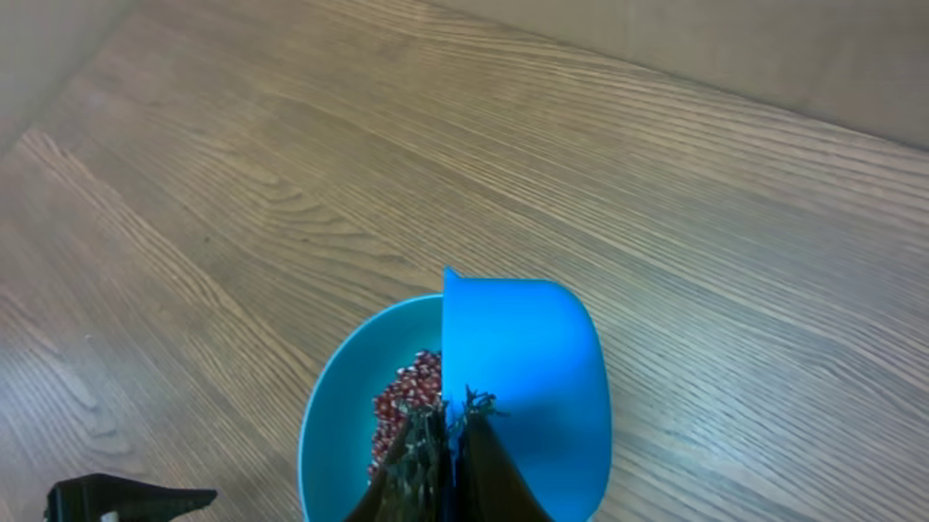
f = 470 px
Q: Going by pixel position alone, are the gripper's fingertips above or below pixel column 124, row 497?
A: The gripper's fingertips appear above pixel column 124, row 497 in the photo.
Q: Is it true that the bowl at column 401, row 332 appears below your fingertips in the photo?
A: No.
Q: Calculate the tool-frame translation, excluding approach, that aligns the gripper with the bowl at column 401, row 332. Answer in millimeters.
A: The in-plane displacement from the gripper axis to the bowl at column 401, row 332 amounts to 39 millimeters to the left and 96 millimeters down.
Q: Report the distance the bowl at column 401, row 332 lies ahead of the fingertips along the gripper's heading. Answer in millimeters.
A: Along where the gripper points, the separation between its tips and the bowl at column 401, row 332 is 182 millimeters.
